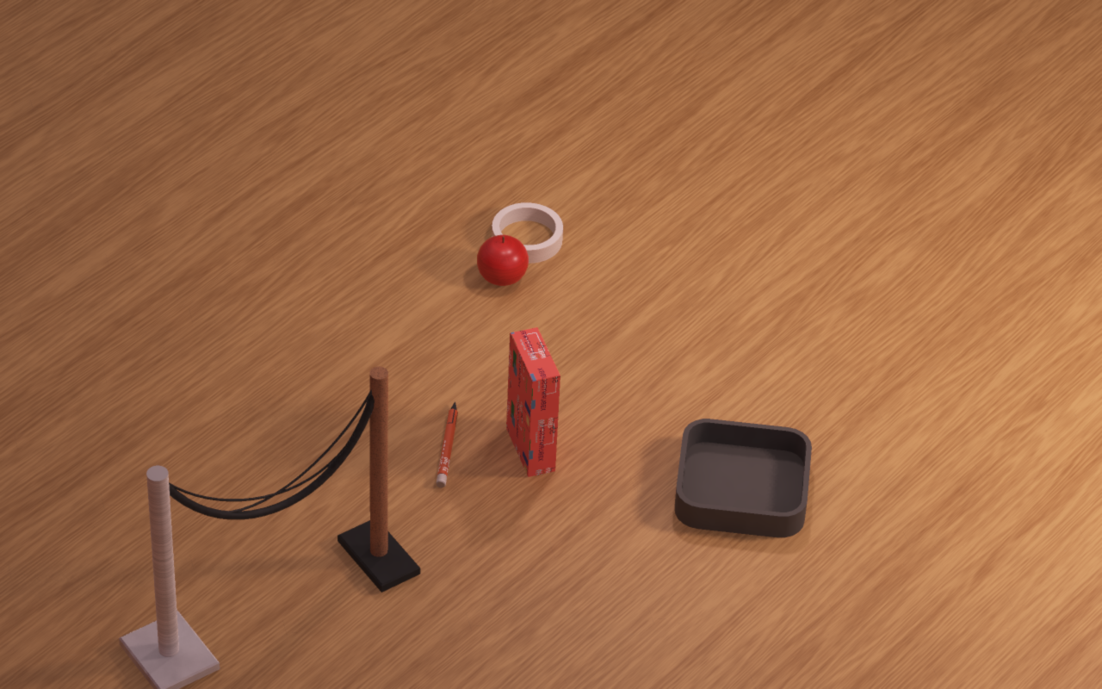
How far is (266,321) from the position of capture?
4.354 metres

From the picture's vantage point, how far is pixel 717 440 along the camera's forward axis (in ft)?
13.830

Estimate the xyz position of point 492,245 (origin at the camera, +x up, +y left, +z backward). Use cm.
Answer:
(13.0, 7.8, -438.6)

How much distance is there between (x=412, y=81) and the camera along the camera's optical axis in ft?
15.487

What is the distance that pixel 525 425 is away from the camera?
4128mm

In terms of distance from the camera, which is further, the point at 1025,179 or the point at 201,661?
the point at 1025,179

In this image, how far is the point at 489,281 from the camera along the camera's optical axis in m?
4.400

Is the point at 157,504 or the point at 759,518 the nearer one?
the point at 157,504

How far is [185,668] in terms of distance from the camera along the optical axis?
3903 millimetres

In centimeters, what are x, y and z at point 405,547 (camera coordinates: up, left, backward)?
(-24.8, 17.7, -407.5)

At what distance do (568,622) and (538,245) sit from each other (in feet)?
2.124

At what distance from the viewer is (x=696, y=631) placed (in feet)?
13.102

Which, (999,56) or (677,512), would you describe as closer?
(677,512)

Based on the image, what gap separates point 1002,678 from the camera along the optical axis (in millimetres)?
3958

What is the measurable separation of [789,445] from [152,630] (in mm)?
842

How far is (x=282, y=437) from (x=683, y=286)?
0.595m

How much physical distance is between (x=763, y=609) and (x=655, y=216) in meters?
0.717
